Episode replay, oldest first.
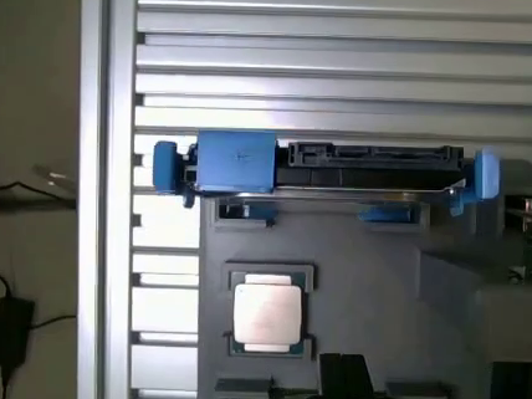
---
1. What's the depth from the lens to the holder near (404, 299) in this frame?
307 millimeters or so.
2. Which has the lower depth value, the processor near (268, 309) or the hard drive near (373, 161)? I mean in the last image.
Should be the hard drive.
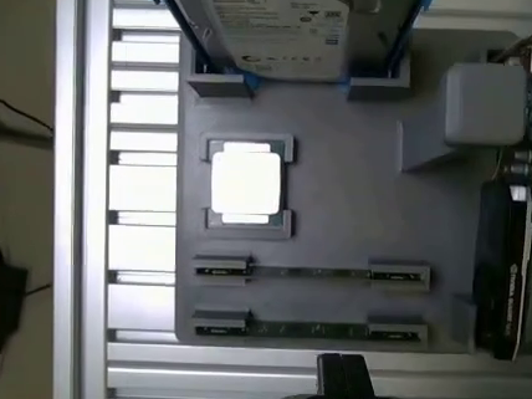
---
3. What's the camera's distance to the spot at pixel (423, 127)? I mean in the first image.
Close to 320 millimeters.
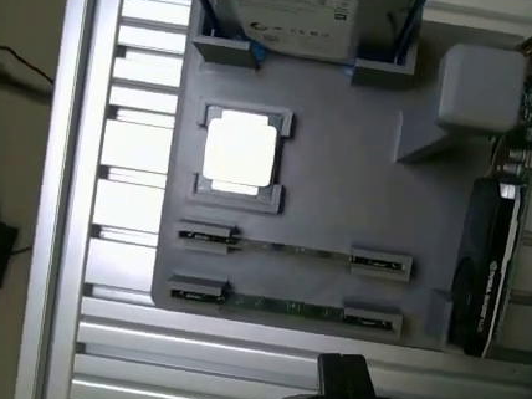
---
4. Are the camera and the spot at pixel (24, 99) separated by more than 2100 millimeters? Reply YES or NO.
NO
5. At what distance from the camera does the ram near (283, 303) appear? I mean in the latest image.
I'd say 312 millimeters.
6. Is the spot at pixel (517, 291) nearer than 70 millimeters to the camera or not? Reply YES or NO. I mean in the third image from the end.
NO
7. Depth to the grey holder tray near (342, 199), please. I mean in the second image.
Looks like 309 millimeters.
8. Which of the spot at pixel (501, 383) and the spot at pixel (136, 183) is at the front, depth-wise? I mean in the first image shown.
The spot at pixel (501, 383) is closer to the camera.
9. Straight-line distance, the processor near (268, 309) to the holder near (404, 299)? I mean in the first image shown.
roughly 88 millimeters
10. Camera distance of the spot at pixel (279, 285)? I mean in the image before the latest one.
I'd estimate 313 millimeters.
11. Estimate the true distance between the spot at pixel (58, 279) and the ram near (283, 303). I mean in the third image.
~157 millimeters
